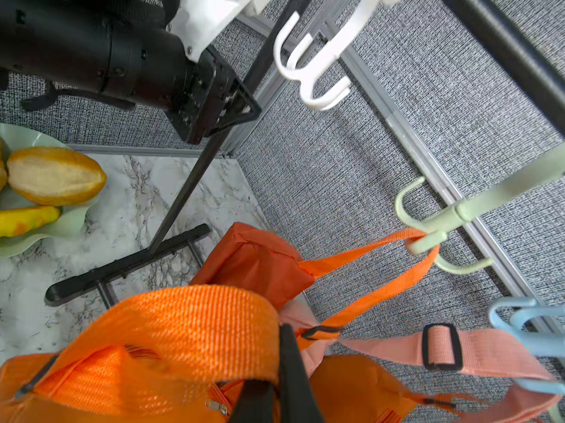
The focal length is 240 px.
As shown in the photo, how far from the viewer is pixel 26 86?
0.404m

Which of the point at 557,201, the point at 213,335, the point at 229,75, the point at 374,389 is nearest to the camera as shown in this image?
the point at 213,335

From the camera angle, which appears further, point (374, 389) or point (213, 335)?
point (374, 389)

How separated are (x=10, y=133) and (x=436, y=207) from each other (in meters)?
0.825

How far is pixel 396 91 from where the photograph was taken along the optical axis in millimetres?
548

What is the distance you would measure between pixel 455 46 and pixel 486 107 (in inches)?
5.16

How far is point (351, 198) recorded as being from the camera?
2.134 ft

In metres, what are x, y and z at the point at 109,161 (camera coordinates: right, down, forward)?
(-0.409, -0.110, 0.550)

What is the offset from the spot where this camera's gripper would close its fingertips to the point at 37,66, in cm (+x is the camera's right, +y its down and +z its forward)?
(-13.8, -12.6, 3.3)

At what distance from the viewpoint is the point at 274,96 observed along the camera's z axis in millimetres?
737

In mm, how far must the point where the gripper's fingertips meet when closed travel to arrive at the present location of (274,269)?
192

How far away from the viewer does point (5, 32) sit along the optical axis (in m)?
0.115

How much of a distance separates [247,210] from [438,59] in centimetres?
60.9

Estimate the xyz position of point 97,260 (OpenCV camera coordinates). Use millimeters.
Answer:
(-349, 86, 442)

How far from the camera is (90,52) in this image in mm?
138

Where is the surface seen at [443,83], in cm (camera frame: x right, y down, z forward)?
(33.6, -25.1, 49.5)

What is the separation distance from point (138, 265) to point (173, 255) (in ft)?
0.270

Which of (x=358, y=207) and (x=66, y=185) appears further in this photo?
(x=358, y=207)

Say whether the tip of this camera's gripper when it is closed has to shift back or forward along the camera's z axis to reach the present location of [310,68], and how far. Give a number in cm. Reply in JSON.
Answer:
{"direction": "forward", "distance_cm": 7.3}

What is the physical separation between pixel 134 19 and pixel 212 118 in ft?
0.251

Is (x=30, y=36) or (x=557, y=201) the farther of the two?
(x=557, y=201)

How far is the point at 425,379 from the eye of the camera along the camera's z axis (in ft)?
1.857

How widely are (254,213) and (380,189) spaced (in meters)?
0.404

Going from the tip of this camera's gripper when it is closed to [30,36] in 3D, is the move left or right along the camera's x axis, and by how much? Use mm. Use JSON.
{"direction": "left", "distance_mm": 132}

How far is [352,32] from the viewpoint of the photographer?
156mm

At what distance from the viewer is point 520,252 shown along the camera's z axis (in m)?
0.455

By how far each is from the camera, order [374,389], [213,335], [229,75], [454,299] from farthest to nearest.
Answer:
[454,299] > [374,389] > [229,75] > [213,335]
